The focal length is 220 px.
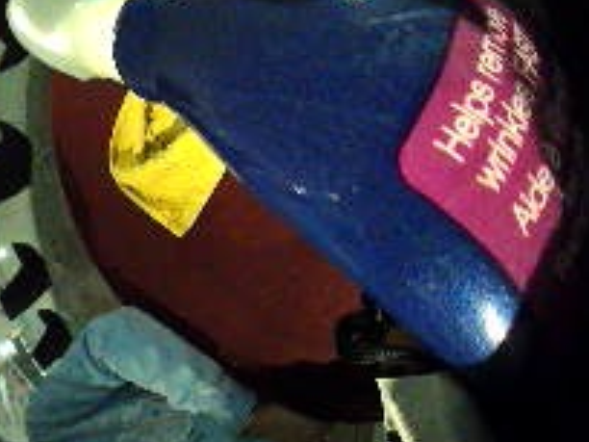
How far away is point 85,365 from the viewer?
7.70 inches

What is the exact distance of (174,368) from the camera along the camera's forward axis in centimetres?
23.0

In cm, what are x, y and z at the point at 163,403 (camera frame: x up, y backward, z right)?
(-30.7, -25.5, -19.3)

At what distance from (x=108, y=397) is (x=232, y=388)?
0.719 ft

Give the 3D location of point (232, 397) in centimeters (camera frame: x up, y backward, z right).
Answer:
(-23.2, -23.5, -6.6)

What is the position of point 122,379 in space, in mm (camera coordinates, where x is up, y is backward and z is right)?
(-251, -223, -243)

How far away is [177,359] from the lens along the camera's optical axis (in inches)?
9.45

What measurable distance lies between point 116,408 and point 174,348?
17.1cm

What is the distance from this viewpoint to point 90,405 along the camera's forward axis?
7.31 inches

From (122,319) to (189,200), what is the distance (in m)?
0.236

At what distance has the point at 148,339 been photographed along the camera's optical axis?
244 millimetres

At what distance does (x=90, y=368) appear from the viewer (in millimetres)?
198

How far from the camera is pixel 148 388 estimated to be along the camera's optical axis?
0.731ft

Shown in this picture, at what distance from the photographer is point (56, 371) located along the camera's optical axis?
179 mm

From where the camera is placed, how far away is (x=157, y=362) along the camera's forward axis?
22.8 centimetres
